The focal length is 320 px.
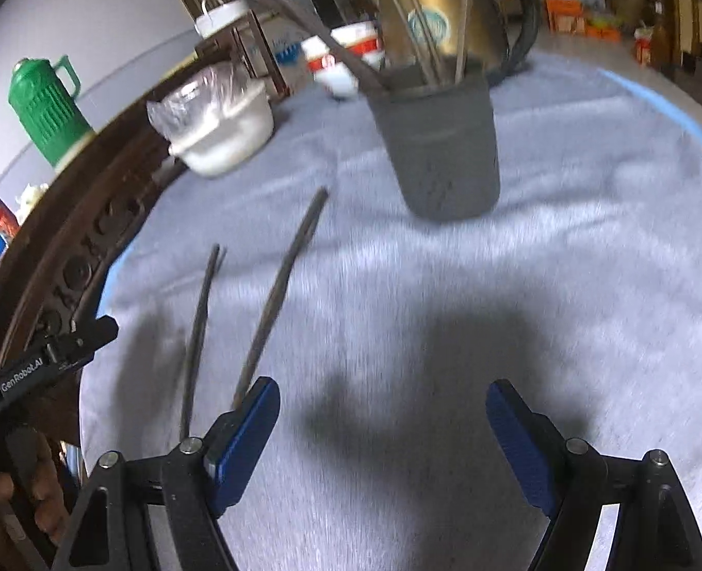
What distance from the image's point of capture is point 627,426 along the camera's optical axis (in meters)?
0.10

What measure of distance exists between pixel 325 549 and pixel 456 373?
0.12m

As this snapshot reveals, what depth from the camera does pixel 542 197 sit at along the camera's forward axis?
18.6 cm

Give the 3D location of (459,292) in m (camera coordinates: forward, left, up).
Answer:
(0.174, -0.062, -0.004)

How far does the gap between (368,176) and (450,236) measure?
11.7 cm

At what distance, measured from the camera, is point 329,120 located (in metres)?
0.40

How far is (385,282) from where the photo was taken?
19.8 centimetres

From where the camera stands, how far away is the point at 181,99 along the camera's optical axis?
333 mm

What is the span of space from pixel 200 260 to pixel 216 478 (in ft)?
0.94

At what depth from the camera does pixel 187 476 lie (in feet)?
0.19

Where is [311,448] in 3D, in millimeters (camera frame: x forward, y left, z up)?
(156, 23, -88)

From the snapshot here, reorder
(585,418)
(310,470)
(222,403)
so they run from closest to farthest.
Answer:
(585,418)
(310,470)
(222,403)

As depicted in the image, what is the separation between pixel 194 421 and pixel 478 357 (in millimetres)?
196

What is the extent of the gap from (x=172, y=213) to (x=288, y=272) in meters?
0.33

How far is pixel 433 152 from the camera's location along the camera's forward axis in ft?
0.53

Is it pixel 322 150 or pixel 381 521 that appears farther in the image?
pixel 322 150

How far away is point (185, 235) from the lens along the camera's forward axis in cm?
36.6

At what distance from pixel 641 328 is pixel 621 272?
0.04 m

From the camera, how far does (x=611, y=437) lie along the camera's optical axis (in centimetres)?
9.7

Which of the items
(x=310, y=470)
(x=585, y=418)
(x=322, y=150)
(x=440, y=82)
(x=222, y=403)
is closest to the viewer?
(x=585, y=418)

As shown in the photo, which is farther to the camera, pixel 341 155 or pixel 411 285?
pixel 341 155

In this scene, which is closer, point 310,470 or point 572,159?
point 310,470

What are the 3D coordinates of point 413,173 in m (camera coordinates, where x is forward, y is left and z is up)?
(0.184, -0.038, 0.069)
